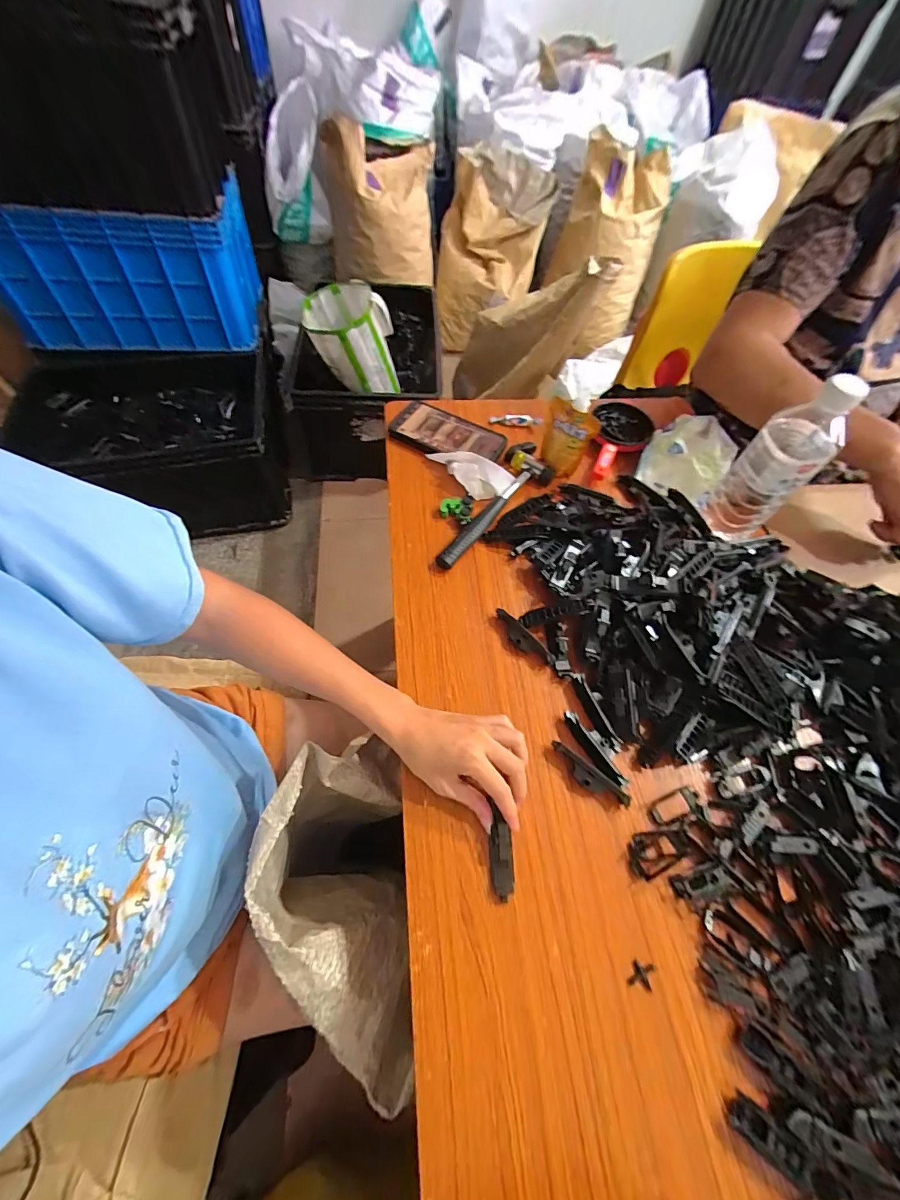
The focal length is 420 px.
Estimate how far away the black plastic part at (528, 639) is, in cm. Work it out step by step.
Opposite edges: (495, 611), (553, 668)
Physical size across the view ≈ 8.8 cm
Size in the image = sqrt((553 - 495)^2 + (668 - 611)^2) = 81 px
Distance = focal length * physical size / size in the image = 420 * 8.8 / 81 = 45.6 cm
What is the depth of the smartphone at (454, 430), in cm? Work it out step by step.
Opposite edges: (395, 415), (499, 460)
Physical size across the view ≈ 16.2 cm
Size in the image = sqrt((499 - 395)^2 + (460 - 415)^2) = 113 px
Distance = focal length * physical size / size in the image = 420 * 16.2 / 113 = 60.2 cm
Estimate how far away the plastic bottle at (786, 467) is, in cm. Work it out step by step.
Opposite edges: (711, 530), (862, 379)
Physical size across the view ≈ 23.3 cm
Size in the image = sqrt((862 - 711)^2 + (530 - 379)^2) = 214 px
Distance = focal length * physical size / size in the image = 420 * 23.3 / 214 = 45.7 cm
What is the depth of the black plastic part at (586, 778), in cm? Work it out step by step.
Opposite edges: (551, 742), (629, 805)
Physical size across the view ≈ 9.1 cm
Size in the image = sqrt((629 - 551)^2 + (805 - 742)^2) = 100 px
Distance = focal length * physical size / size in the image = 420 * 9.1 / 100 = 38.2 cm
